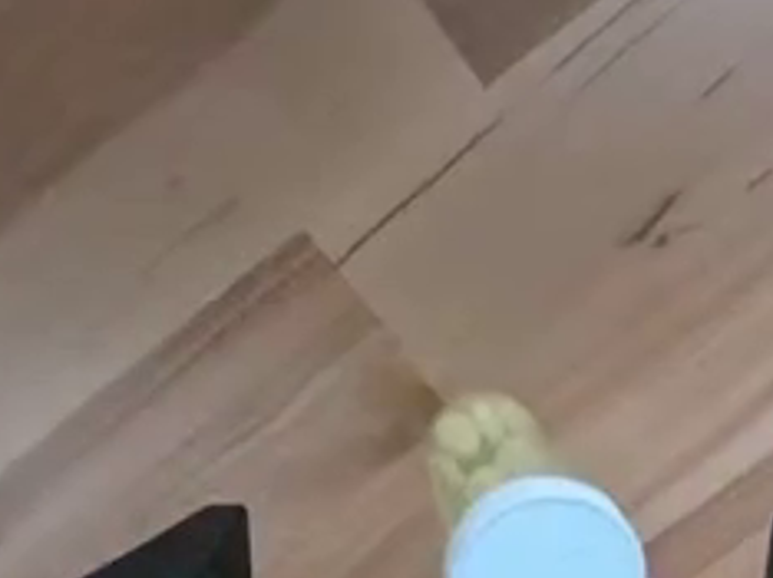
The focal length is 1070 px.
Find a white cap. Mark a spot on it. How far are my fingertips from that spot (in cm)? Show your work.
Where the fingertips would meet: at (531, 562), depth ≈ 11.0 cm
White cap: at (546, 553), depth ≈ 14.5 cm
Ahead = object depth − fingertip depth = 14.5 − 11.0 = 3.5 cm
Right of the fingertips ≈ 0.5 cm
Down from the fingertips ≈ 0.5 cm
Total distance = √(ahead² + right² + down²) = √(3.5² + 0.5² + 0.5²) = 3.6 cm
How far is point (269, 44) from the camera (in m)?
0.186
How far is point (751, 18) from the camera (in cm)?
19.3
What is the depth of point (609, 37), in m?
0.191
